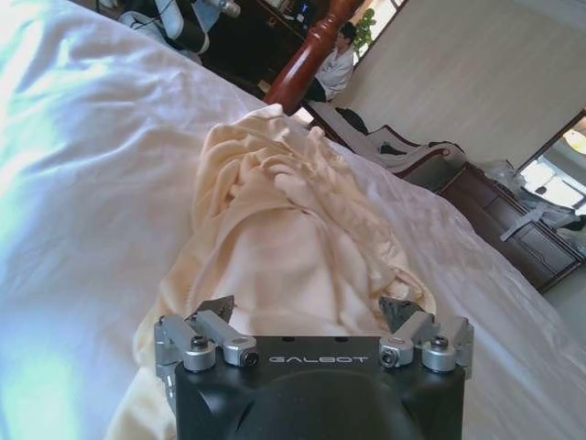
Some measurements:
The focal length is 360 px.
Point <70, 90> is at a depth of 392 millimeters.
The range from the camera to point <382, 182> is 1041 millimeters.
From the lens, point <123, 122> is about 402 millimeters away.
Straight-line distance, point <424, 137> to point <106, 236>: 4098 millimeters.
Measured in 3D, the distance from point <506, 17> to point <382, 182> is 3662 millimeters.
